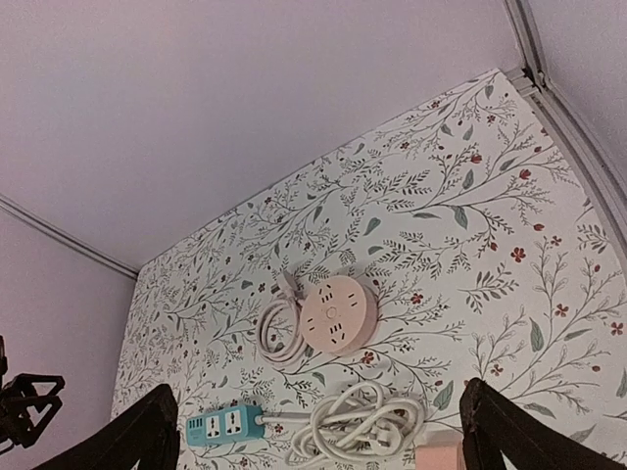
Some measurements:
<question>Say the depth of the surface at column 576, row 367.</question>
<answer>22.5 cm.</answer>
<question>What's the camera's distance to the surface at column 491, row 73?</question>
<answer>44.7 cm.</answer>
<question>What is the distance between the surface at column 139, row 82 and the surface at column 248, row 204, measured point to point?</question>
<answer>34.4 cm.</answer>
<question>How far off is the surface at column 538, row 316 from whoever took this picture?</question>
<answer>27.3 cm.</answer>
